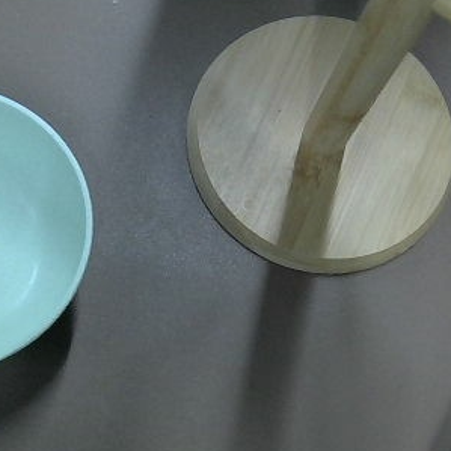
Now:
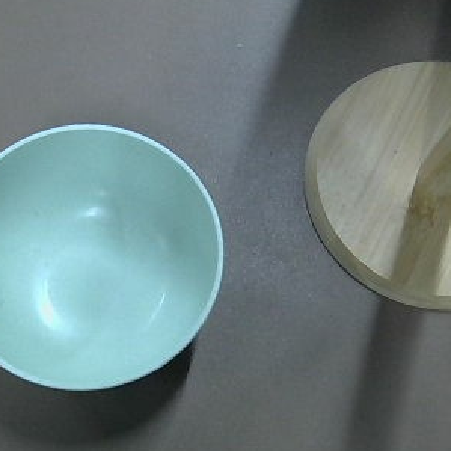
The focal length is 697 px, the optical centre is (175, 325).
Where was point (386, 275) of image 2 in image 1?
[273, 239]
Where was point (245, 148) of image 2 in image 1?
[123, 111]
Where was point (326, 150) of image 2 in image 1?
[207, 110]
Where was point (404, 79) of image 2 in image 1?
[286, 34]
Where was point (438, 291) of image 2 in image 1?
[326, 255]
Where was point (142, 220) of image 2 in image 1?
[11, 190]
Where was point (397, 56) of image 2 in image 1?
[279, 11]
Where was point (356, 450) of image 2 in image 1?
[248, 423]
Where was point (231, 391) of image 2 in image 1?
[116, 369]
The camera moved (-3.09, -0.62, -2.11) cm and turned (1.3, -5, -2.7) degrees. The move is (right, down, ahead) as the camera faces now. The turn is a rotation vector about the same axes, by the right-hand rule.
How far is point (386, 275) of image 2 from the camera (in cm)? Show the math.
Same point in image 1: (273, 239)
Lens distortion: small
Corrected for the turn = (273, 239) rotated by (-1.3, 5, 2.7) degrees = (339, 260)
Disparity in x = 339 − 386 = -47 px
Pixels from centre = 339 − 175 = 164 px
Depth = (focal length × move right − pixels from centre × move ahead) ÷ disparity = (697 × (-3.09) − 164 × (-2.11)) ÷ (-47) = (-2153.73 − (-346.04)) ÷ (-47) = -1807.69 ÷ (-47) = 38.5 cm
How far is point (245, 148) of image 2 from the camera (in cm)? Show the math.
Same point in image 1: (123, 111)
Lens distortion: small
Corrected for the turn = (123, 111) rotated by (-1.3, 5, 2.7) degrees = (194, 128)
Disparity in x = 194 − 245 = -51 px
Pixels from centre = 194 − 175 = 19 px
Depth = (focal length × move right − pixels from centre × move ahead) ÷ disparity = (697 × (-3.09) − 19 × (-2.11)) ÷ (-51) = (-2153.73 − (-40.09)) ÷ (-51) = -2113.64 ÷ (-51) = 41.4 cm
